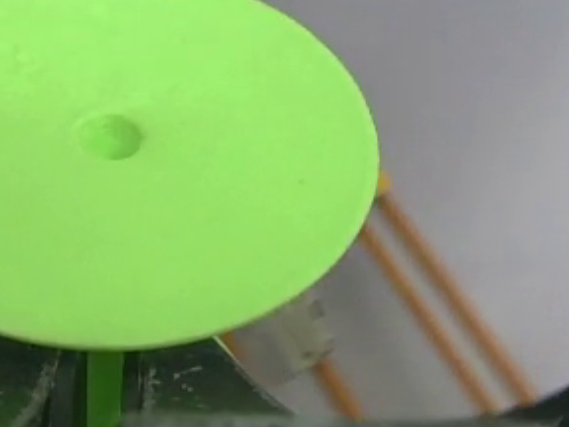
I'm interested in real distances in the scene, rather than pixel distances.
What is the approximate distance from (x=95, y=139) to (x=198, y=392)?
4.0 cm

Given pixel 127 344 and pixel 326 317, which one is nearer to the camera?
pixel 127 344

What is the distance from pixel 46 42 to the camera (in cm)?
11.4

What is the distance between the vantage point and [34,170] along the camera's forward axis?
10.0 cm

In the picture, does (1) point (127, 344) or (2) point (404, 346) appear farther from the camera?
(2) point (404, 346)

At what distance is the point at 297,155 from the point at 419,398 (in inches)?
28.06

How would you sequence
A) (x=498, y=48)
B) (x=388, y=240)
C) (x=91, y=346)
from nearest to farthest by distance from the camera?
(x=91, y=346) → (x=388, y=240) → (x=498, y=48)

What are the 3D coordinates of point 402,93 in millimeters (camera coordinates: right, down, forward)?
(115, -121, 801)

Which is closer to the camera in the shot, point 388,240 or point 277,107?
point 277,107

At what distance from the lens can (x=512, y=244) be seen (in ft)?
2.46

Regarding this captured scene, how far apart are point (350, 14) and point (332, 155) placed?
0.75 metres

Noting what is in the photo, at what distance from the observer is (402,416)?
79.0 cm

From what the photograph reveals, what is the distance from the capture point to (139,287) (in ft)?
0.30

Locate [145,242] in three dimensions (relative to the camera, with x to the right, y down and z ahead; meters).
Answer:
(-0.017, 0.004, 0.094)

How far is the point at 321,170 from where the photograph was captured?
0.10 m

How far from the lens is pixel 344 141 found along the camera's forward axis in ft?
0.35

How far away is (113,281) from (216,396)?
18 mm

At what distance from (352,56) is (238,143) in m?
0.74

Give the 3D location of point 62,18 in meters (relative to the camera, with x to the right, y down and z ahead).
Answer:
(-0.035, -0.031, 0.118)

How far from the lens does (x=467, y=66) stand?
0.77m

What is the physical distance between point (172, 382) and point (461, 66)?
2.393 ft

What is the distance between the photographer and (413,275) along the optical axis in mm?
689

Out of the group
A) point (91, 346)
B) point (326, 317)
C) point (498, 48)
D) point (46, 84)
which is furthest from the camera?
point (326, 317)
